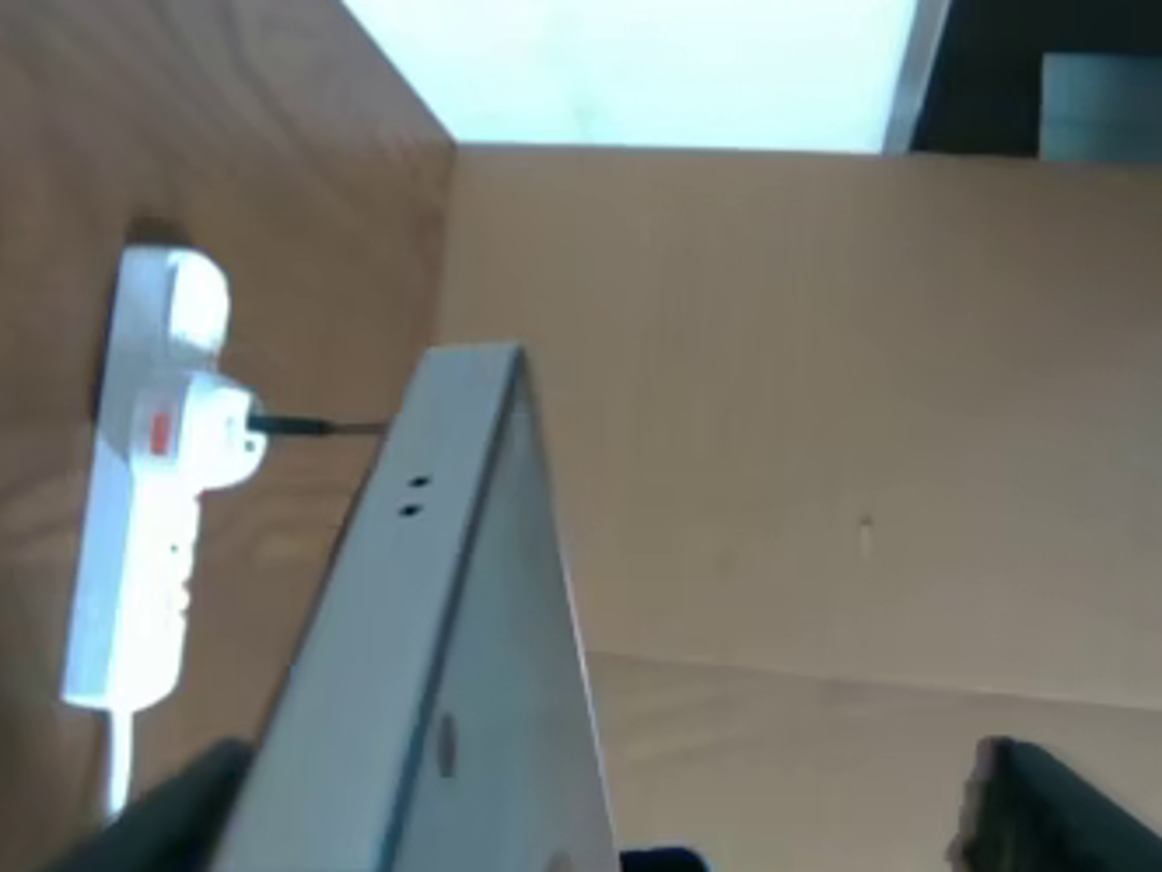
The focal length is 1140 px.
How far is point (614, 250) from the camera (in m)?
0.936
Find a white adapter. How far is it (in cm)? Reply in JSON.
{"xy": [180, 450], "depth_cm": 48.9}
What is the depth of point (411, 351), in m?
0.911
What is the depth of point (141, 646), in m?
0.508
